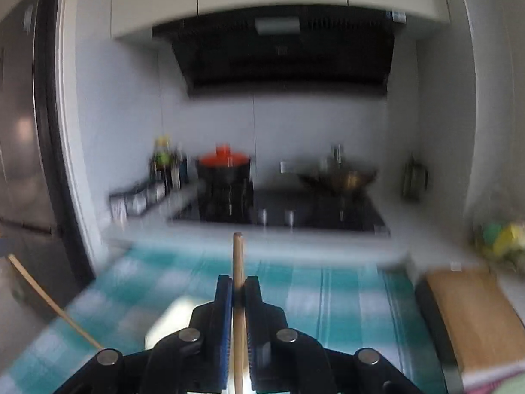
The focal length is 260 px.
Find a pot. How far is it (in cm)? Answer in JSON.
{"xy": [223, 166], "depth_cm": 92.9}
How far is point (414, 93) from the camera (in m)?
0.913
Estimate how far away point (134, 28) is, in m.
0.763
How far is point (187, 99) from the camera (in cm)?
120.3
